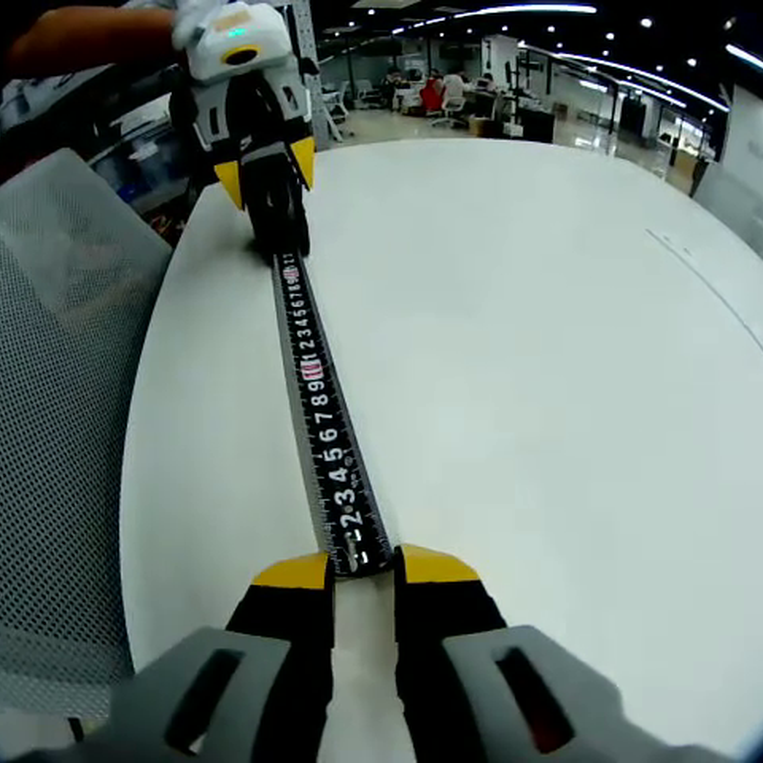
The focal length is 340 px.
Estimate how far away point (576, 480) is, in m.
0.14
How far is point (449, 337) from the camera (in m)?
0.19
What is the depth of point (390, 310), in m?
0.21
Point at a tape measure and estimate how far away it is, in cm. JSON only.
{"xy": [347, 515], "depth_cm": 12.2}
